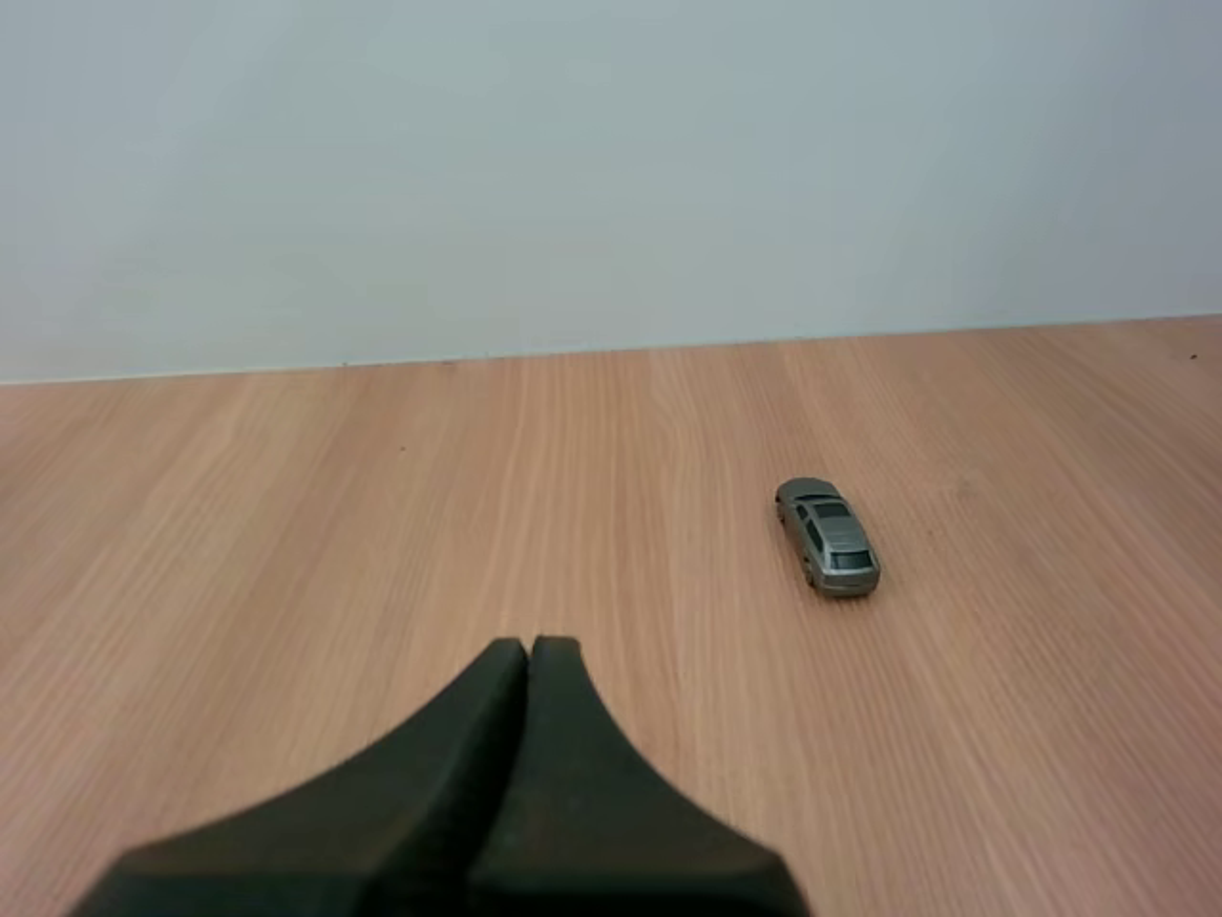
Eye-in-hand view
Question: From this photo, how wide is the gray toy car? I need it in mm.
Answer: It measures about 28 mm.

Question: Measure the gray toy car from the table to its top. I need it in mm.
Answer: It's 22 mm tall.

